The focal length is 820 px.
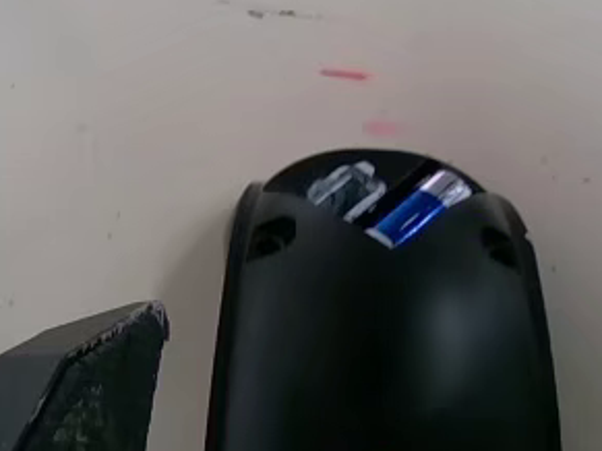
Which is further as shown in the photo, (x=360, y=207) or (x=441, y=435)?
(x=360, y=207)

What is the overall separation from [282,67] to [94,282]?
0.075 meters

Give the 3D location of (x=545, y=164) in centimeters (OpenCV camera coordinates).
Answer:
(5.9, -1.4, 19.3)

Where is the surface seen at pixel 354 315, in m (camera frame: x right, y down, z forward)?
(0.009, 0.015, 0.137)

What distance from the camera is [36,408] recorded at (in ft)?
0.226

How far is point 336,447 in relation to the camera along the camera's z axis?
0.125 metres

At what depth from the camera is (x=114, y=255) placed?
177 millimetres

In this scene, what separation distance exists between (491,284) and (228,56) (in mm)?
101

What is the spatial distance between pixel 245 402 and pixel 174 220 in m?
0.061

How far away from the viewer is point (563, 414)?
0.157 metres

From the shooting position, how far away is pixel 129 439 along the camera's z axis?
0.088 meters

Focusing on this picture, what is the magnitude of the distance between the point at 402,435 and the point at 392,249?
0.115 feet

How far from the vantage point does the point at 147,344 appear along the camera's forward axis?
3.80 inches

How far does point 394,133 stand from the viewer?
0.650ft

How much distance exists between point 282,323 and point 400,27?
113mm

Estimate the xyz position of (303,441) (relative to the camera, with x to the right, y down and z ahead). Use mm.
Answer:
(1, 34, 127)

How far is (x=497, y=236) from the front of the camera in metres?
0.154

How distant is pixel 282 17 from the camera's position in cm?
22.4

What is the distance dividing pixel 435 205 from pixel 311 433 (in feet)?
0.173
